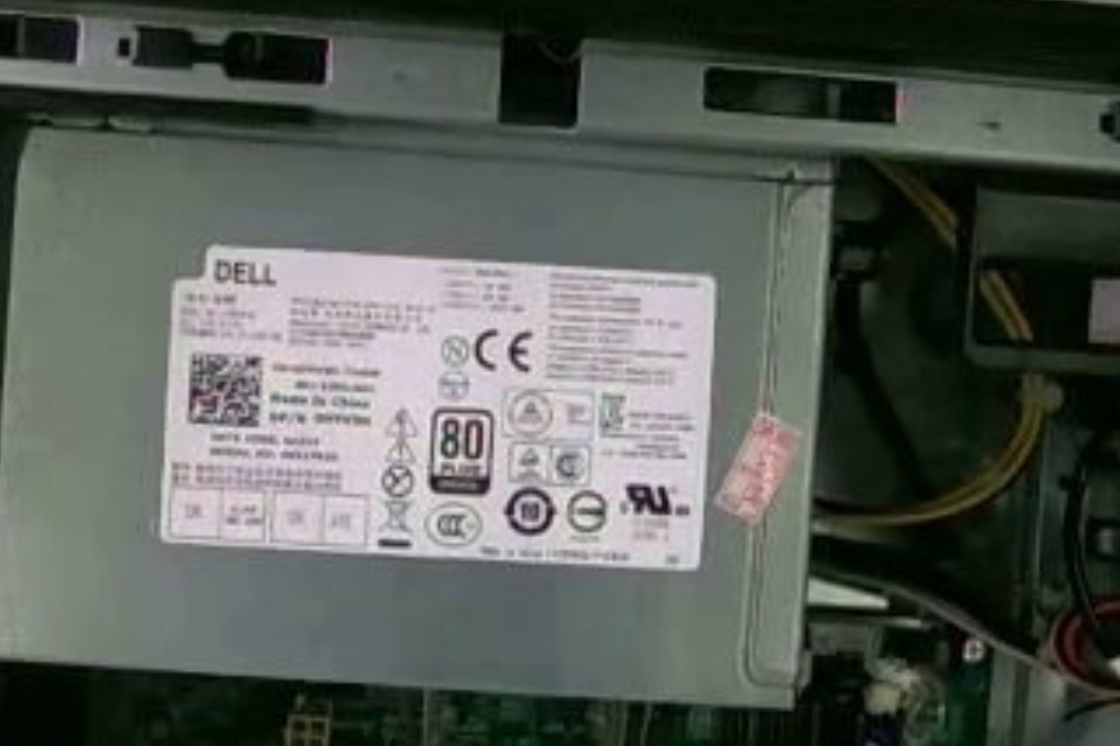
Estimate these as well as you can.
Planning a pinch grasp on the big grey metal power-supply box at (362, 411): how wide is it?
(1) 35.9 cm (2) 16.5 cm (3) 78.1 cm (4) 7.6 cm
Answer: (4)
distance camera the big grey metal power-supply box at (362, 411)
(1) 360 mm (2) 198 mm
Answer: (2)
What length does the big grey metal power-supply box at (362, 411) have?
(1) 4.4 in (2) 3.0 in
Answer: (1)
